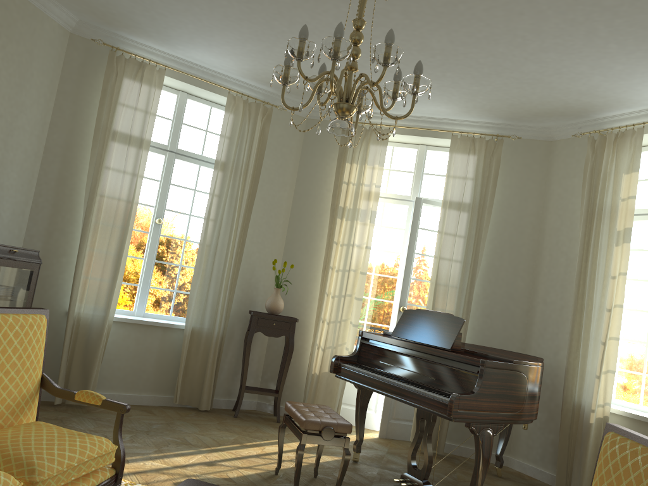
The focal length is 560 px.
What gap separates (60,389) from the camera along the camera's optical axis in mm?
2883

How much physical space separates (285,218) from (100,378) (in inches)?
103

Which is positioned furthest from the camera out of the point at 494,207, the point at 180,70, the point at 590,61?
the point at 494,207

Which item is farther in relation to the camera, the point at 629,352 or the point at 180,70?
the point at 180,70

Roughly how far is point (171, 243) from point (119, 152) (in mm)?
1218

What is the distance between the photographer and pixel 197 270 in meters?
5.90

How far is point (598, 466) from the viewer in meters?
2.17

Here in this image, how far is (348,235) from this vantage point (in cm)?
630

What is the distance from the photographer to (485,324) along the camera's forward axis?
603 centimetres

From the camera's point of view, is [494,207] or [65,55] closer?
[65,55]

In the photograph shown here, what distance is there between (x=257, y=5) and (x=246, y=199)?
227 centimetres

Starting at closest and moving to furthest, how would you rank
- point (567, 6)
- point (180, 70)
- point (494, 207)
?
1. point (567, 6)
2. point (180, 70)
3. point (494, 207)

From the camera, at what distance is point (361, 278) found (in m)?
6.21

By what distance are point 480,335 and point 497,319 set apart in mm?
249

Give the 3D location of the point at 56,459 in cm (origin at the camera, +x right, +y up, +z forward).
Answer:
(-110, -89, 231)

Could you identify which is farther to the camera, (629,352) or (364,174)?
(364,174)

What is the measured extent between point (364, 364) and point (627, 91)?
10.9ft

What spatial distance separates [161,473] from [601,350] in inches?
148

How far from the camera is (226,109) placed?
19.9 ft

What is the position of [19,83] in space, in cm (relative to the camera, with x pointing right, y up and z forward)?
(-266, 140, 490)

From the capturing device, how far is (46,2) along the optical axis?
4.98 metres

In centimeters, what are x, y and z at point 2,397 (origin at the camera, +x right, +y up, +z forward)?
(-150, -72, 261)

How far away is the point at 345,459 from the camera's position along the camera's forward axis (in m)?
3.89
